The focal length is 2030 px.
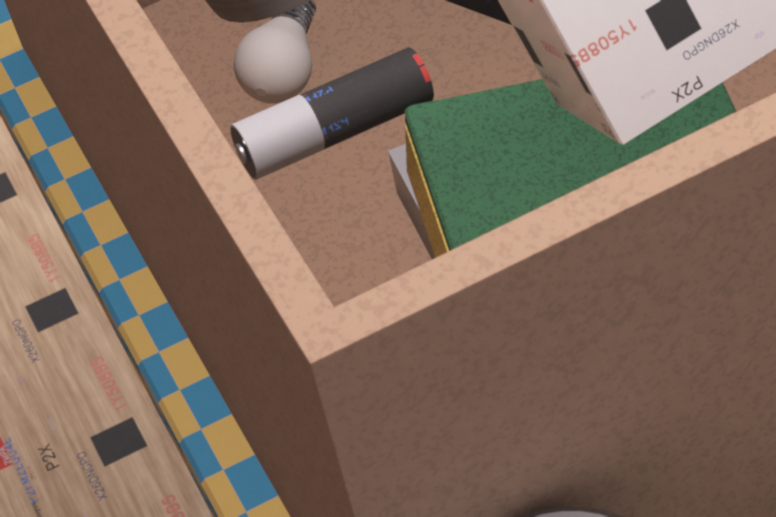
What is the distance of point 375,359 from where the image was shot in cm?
52.8

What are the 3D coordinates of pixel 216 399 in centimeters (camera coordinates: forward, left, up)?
(78.9, 6.7, -5.5)

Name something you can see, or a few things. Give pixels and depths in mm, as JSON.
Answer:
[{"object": "bulb", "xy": [276, 56], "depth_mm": 856}]

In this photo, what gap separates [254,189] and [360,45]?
0.348 meters

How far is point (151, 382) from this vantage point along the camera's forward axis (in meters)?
0.799

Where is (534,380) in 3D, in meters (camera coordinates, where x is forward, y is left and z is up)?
(0.569, -0.041, -0.034)

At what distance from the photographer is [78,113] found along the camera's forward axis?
81.4 centimetres

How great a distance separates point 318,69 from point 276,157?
201mm

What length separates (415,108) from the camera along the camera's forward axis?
709 millimetres

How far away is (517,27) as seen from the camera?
68.9 cm

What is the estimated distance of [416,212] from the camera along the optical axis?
0.806m

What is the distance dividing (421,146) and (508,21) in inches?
8.11

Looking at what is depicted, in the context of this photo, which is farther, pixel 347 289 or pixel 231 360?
pixel 347 289

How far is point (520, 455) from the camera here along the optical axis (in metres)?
0.592

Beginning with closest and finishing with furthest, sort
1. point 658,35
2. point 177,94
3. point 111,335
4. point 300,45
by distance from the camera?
point 177,94, point 658,35, point 300,45, point 111,335

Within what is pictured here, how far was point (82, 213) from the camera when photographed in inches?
33.87

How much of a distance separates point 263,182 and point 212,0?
0.083 m

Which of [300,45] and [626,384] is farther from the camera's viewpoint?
[300,45]
